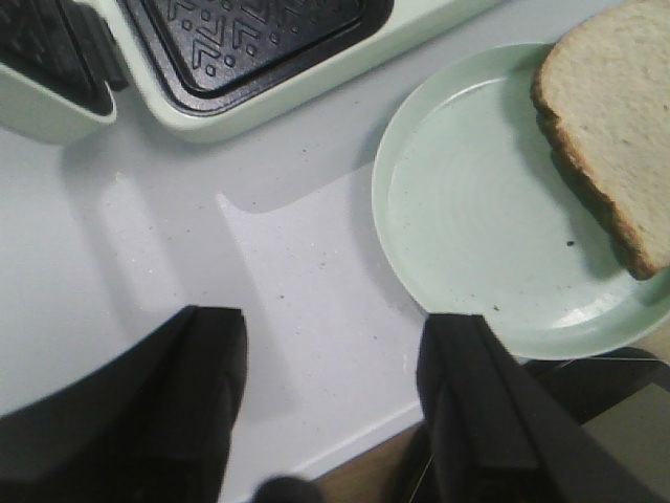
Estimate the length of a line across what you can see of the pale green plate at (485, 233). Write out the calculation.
Real size ≈ 17.5 cm
Edges: (428, 78), (577, 356)
Apparent size = sqrt((577 - 428)^2 + (356 - 78)^2) = 315 px
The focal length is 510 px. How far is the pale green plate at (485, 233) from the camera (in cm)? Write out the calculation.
Depth = focal length * real size / apparent size = 510 * 17.5 / 315 = 28.3 cm
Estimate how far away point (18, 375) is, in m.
0.30
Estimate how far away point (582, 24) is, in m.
0.29
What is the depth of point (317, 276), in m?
0.30
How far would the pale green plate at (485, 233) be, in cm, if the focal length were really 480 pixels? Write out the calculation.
Depth = focal length * real size / apparent size = 480 * 17.5 / 315 = 26.7 cm
